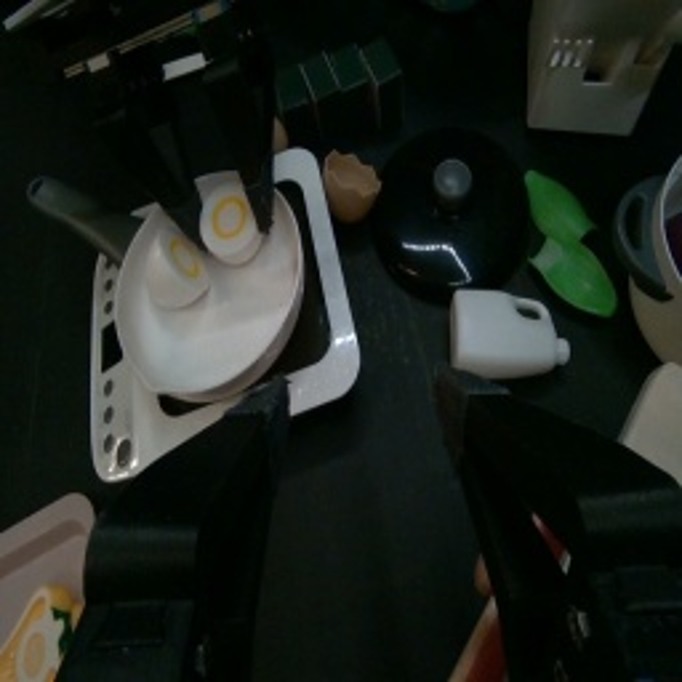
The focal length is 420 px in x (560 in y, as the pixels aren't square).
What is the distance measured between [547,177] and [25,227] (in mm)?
416

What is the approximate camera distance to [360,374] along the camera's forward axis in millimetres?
269

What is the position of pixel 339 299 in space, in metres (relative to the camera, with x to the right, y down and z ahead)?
(0.000, -0.019, 0.255)

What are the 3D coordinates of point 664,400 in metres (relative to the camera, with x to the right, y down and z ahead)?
(0.113, 0.015, 0.144)

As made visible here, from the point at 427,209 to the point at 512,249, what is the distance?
60 millimetres

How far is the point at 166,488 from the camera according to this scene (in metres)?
0.08

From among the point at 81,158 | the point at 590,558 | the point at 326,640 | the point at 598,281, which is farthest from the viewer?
the point at 81,158

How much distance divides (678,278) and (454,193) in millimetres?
125

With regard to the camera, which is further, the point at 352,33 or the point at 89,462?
the point at 352,33

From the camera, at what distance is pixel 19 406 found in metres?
0.29

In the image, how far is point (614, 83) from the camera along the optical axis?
272 millimetres

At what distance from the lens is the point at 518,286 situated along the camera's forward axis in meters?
0.28

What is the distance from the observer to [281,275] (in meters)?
0.25

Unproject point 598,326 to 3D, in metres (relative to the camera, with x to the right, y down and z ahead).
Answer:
(0.161, -0.007, 0.258)

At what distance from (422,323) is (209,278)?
0.450 ft

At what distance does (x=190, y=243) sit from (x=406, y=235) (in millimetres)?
140

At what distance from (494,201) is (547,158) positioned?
0.06 meters

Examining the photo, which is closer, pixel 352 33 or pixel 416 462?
pixel 416 462

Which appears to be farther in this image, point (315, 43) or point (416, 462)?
point (315, 43)

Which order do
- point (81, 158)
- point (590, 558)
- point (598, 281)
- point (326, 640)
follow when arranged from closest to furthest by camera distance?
point (590, 558) → point (326, 640) → point (598, 281) → point (81, 158)

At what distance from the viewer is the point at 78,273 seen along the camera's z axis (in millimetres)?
324

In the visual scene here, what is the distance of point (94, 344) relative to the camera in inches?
10.92

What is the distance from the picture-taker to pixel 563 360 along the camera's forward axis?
0.24 m
